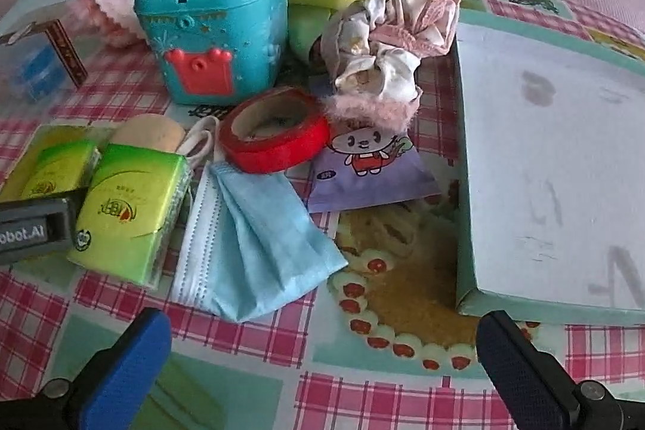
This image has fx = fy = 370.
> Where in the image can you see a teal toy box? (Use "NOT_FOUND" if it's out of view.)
(213, 27)
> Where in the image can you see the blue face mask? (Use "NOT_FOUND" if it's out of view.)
(249, 248)
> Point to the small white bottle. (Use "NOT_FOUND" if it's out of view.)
NOT_FOUND
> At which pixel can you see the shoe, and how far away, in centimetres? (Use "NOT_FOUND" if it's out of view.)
NOT_FOUND
